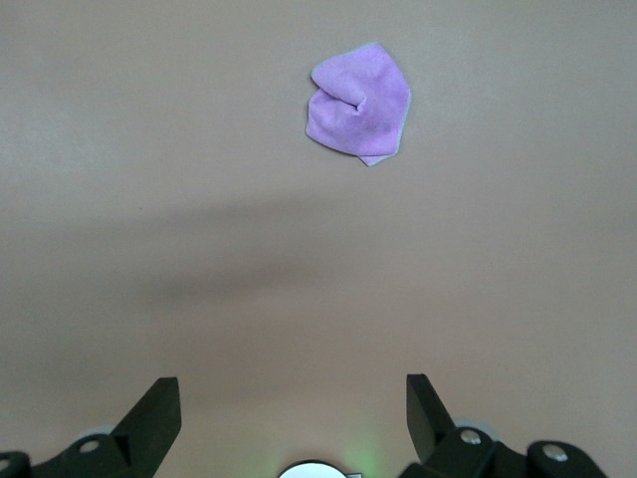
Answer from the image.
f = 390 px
- Checking alignment with the purple towel located at (359,105): does the arm go left or right?
= right
- In the gripper's own coordinates, how far up or down is the purple towel located at (359,105) from its approach axis, in cm? Round it.
= 20 up
- How much farther forward along the gripper's axis is the purple towel located at (359,105) than the fingertips, in cm? Round it. Digits only.
= 37
